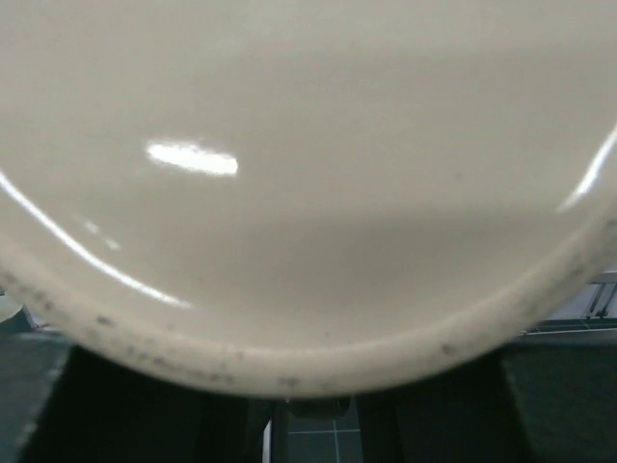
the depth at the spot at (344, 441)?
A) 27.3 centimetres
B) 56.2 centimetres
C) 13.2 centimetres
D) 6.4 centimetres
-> B
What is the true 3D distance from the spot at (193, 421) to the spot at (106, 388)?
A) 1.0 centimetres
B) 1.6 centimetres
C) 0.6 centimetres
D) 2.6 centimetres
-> D
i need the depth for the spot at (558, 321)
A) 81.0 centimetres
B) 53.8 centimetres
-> A
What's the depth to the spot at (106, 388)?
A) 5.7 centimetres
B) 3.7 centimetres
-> B
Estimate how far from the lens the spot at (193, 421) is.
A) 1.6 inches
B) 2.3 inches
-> B
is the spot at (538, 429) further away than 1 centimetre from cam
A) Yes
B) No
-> A
